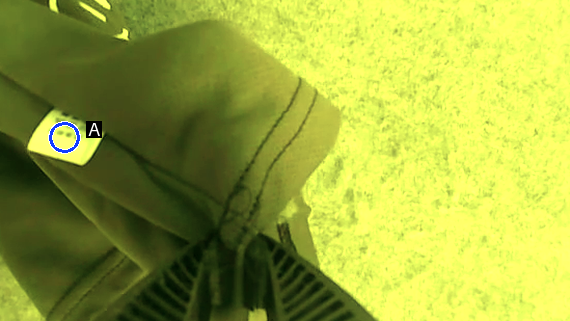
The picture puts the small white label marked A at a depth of 13.8 centimetres.
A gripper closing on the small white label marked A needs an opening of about 1.3 centimetres.
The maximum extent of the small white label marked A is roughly 1.9 centimetres.
